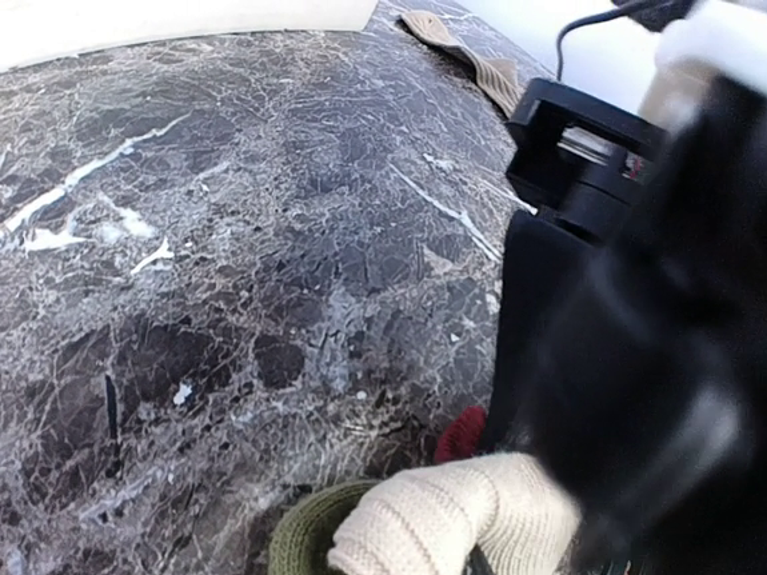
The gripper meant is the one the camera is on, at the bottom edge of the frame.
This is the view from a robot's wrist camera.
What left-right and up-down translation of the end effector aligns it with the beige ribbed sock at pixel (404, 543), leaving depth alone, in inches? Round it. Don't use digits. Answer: zero inches to the left; one inch up
